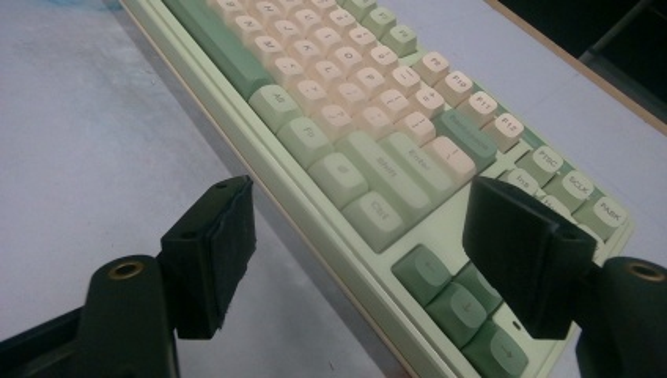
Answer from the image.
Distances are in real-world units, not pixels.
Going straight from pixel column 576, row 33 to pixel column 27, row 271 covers 176.7 cm.
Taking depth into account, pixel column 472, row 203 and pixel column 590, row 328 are 4.1 cm apart.
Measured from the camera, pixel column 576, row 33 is 135.7 cm away.
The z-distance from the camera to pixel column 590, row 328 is 6.4 cm.
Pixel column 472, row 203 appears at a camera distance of 9.7 cm.
